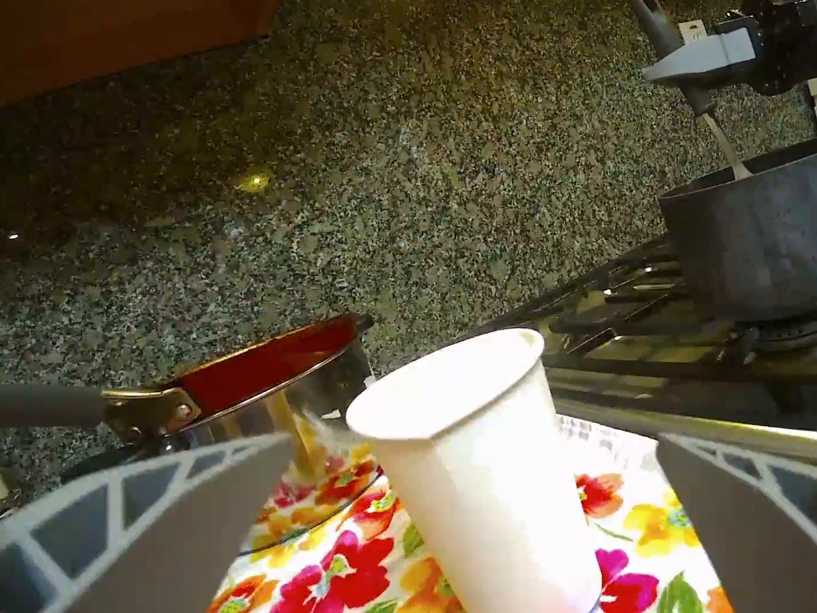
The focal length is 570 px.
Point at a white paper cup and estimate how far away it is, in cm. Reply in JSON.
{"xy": [460, 425], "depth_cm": 18.2}
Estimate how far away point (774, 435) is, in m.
0.279
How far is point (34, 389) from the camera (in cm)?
26.4
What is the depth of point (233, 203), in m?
0.636
